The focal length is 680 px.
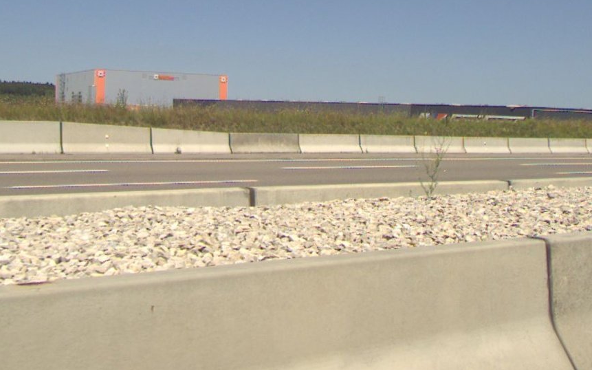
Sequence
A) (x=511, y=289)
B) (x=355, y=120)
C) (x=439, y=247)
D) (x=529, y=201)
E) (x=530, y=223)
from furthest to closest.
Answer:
(x=355, y=120) → (x=529, y=201) → (x=530, y=223) → (x=511, y=289) → (x=439, y=247)

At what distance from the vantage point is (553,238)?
4507 mm

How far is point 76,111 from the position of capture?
26531mm

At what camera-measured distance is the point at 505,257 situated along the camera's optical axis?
4.27m

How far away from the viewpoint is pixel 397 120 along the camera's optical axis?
38.1 metres

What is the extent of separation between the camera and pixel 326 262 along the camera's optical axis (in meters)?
3.43

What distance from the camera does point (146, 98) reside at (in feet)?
96.5

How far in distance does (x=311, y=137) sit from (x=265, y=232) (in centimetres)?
2577

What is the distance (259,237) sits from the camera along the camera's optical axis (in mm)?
4157

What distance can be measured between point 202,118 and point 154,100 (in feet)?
7.51

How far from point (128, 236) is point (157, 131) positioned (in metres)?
22.0

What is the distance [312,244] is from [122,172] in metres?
12.5

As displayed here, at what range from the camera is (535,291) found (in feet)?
14.4

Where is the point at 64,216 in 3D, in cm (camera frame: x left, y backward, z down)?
(165, -469, 23)

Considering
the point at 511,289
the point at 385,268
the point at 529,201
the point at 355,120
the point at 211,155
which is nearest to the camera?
the point at 385,268

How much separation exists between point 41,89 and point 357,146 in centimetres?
1417

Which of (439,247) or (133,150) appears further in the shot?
(133,150)

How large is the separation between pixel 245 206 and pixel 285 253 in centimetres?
156

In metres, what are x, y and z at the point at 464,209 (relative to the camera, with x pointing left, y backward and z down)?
(-1.39, -5.99, 0.19)

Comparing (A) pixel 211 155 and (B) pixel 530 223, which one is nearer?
(B) pixel 530 223

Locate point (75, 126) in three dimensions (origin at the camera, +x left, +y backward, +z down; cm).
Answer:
(787, -2331, -199)

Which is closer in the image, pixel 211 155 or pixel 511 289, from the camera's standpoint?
pixel 511 289

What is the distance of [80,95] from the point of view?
2836cm
